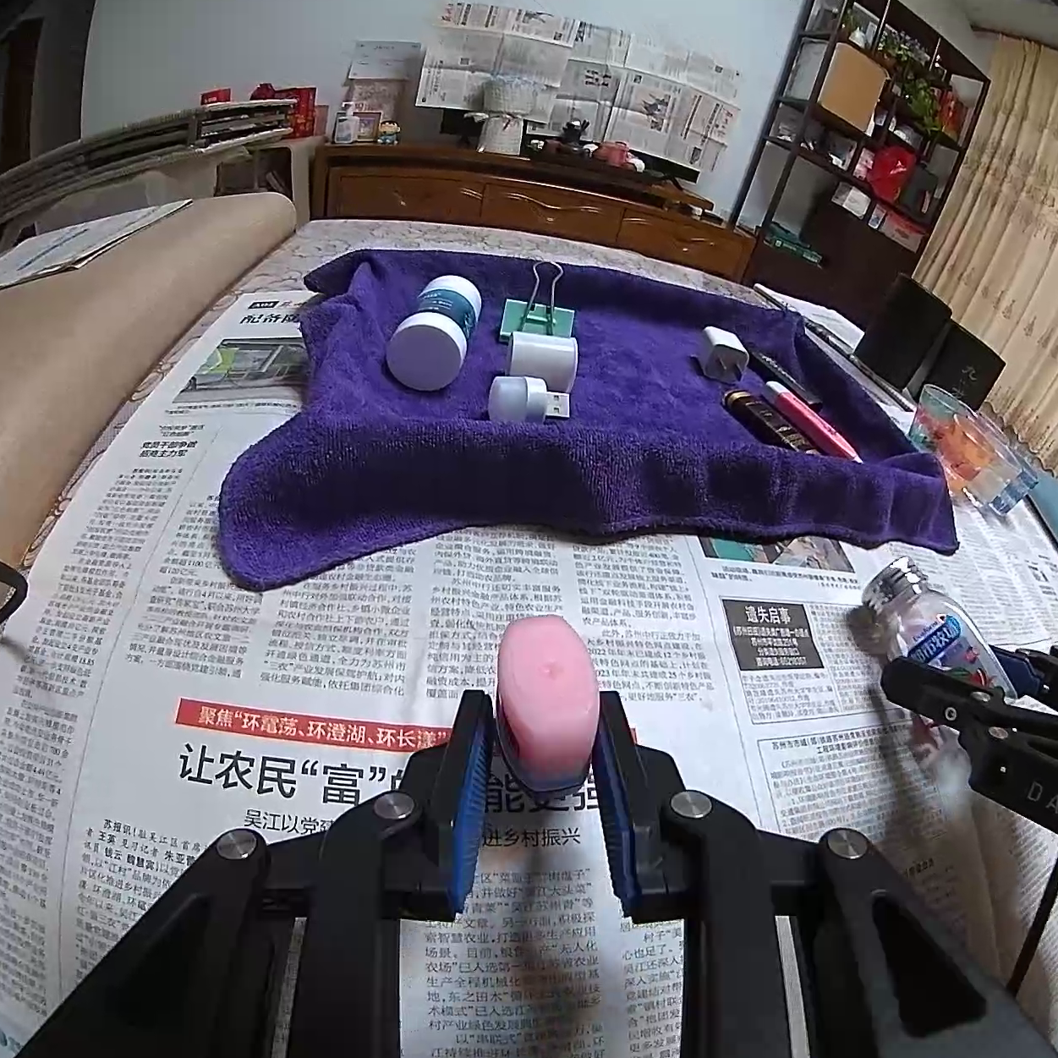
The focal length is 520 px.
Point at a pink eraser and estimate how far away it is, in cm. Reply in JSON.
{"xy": [548, 694], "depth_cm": 9.5}
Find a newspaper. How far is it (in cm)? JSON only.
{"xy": [294, 665], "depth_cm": 13.9}
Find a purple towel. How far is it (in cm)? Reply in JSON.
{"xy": [590, 462], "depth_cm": 17.4}
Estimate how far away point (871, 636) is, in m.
0.194
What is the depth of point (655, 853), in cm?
6.8
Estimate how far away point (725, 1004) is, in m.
0.038
